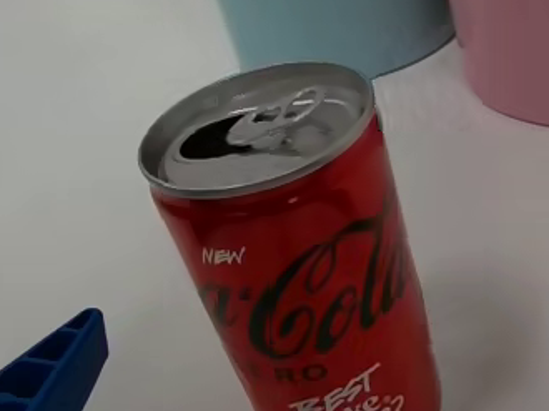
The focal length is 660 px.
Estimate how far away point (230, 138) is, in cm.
14.0
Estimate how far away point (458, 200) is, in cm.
26.9
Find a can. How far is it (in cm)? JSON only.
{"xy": [296, 270], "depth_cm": 13.0}
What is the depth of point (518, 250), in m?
0.24
